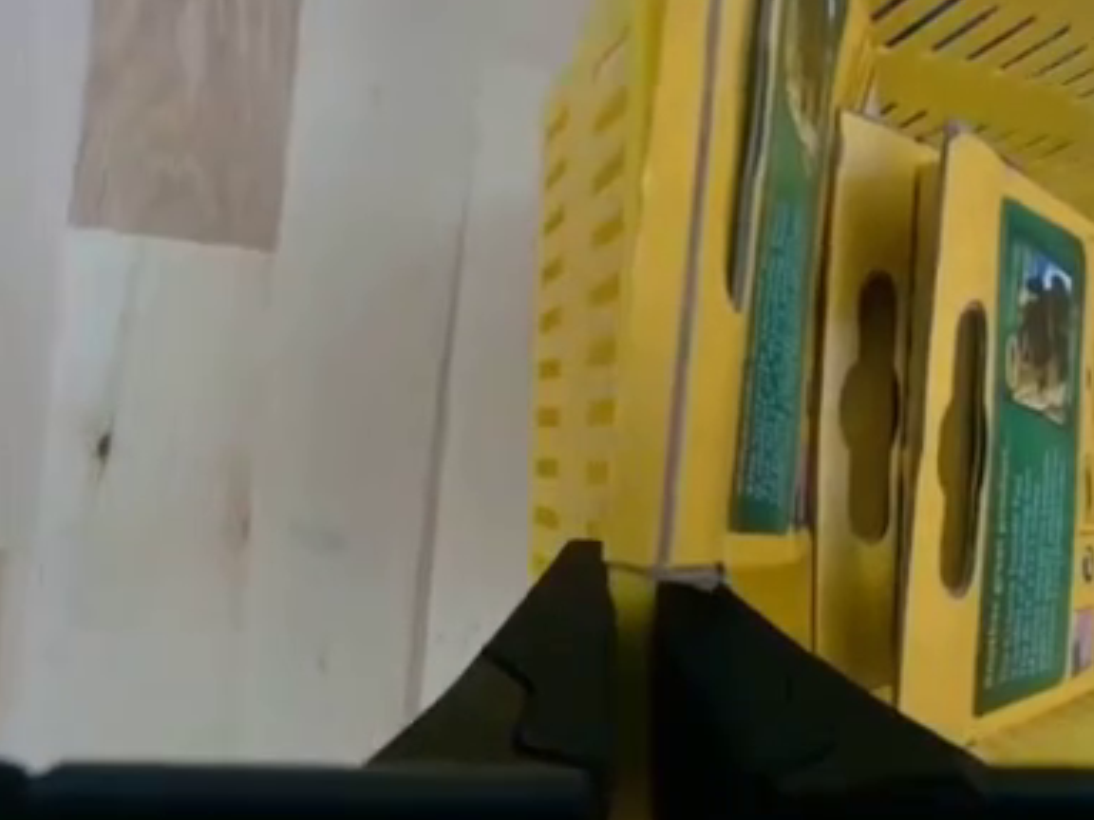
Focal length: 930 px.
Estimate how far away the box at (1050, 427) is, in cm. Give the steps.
Real size ~ 9.8 cm
Endpoints: (1040, 713), (1059, 201)
Size in pixels = sqrt((1059 - 1040)**2 + (713 - 201)**2) = 512 px
Depth = focal length * real size / size in pixels = 930 * 9.8 / 512 = 17.8 cm
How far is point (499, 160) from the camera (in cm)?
22.7
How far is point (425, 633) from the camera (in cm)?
22.2
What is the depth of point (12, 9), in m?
0.205
